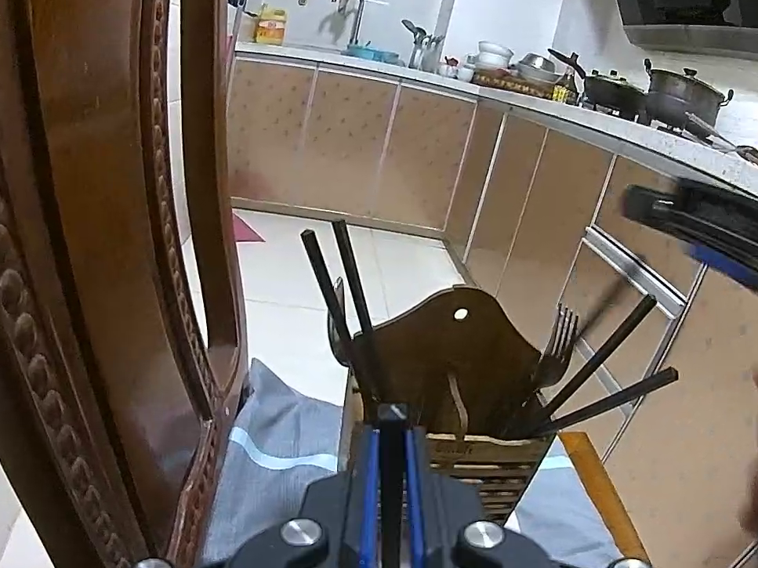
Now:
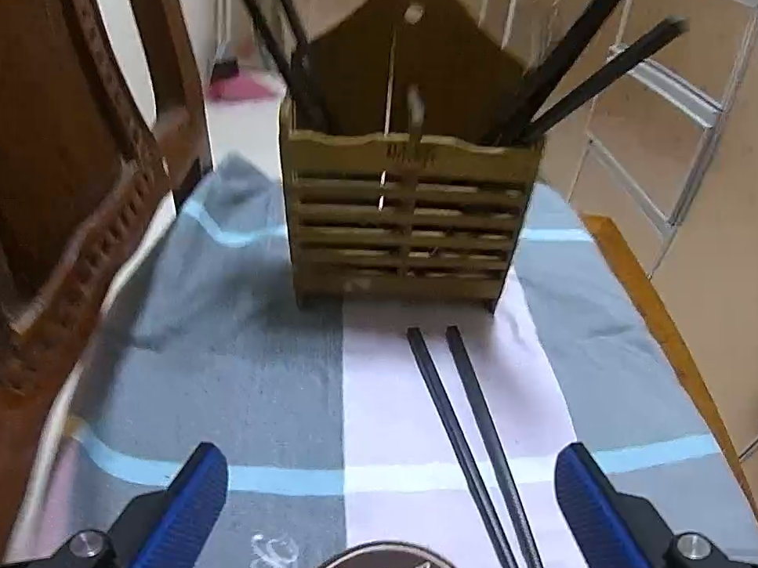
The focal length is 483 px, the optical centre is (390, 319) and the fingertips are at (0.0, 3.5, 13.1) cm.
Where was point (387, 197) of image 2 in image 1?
[429, 472]
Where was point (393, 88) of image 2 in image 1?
[437, 374]
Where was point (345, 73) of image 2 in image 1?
[399, 356]
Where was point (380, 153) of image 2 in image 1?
[431, 447]
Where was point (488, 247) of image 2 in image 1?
[500, 500]
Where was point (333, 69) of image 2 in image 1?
[391, 355]
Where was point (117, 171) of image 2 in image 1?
[200, 431]
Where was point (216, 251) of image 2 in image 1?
[260, 478]
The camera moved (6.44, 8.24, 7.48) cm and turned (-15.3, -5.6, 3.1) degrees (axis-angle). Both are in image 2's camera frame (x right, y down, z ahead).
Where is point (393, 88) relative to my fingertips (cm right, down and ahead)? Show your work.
Match in image 1: (437, 374)
Lens distortion: too large to triangulate
Depth by eye ~ 26.7 cm
Right of the camera ~ 0.2 cm
Down from the camera ~ -13.8 cm
Offset = (right, down, depth) - fingertips = (0.2, -13.8, 26.7) - (0.0, 3.5, 13.1) = (0.2, -17.3, 13.6) cm
Would the fingertips close on that exact spot? no
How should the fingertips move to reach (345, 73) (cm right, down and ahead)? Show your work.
Match in image 1: (399, 356)
Lens distortion: too large to triangulate
Depth by eye ~ 25.9 cm
Right of the camera ~ -2.7 cm
Down from the camera ~ -14.6 cm
Offset = (right, down, depth) - fingertips = (-2.7, -14.6, 25.9) - (0.0, 3.5, 13.1) = (-2.7, -18.1, 12.8) cm
Would the fingertips close on that exact spot? no
